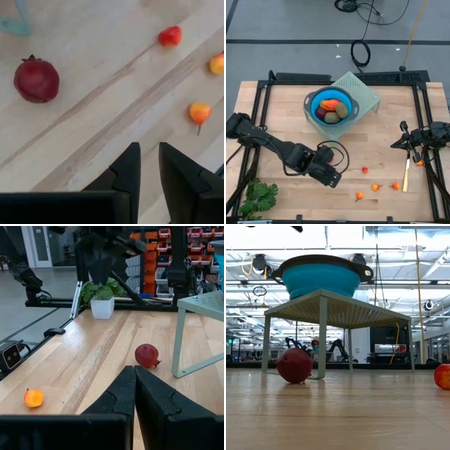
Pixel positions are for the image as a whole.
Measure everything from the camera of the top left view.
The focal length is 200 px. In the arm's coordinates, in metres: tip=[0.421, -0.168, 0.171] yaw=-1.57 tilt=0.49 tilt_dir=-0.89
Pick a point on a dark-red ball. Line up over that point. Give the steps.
Dark-red ball: pixel (36, 79)
Going straight down, the gripper lands at: (86, 123)
Gap right in the image ≈ -0.060 m
Gap up in the image ≈ 0.052 m
Image right, in the arm's axes = (cos(yaw), sin(yaw)) = (cos(-1.57), sin(-1.57)) = (0.001, -1.000)
Image up, in the arm's axes = (-sin(yaw), cos(yaw)) = (1.000, 0.001)
Move = gap right × image right + gap up × image up = -0.060 × (0.001, -1.000) + 0.052 × (1.000, 0.001) = (0.052, 0.060) m
Goal = tip + move = (0.421, -0.168) + (0.052, 0.060) = (0.473, -0.108) m
Length of the move = √(0.052² + 0.060²) = 0.079 m
Lined up to begin with (within 0.02 m)? 0.079 ≥ 0.02, so no
